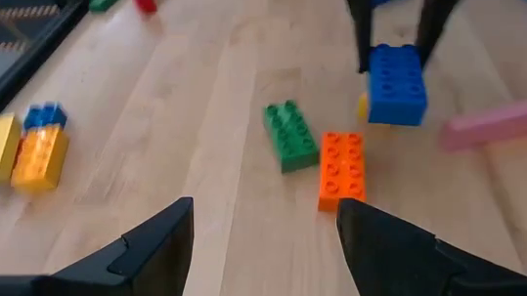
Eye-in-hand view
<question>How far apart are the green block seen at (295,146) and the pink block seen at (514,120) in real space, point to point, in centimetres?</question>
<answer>16.7</answer>
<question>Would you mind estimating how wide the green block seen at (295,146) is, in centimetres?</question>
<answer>3.1</answer>
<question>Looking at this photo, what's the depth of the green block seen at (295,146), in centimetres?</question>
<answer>25.7</answer>
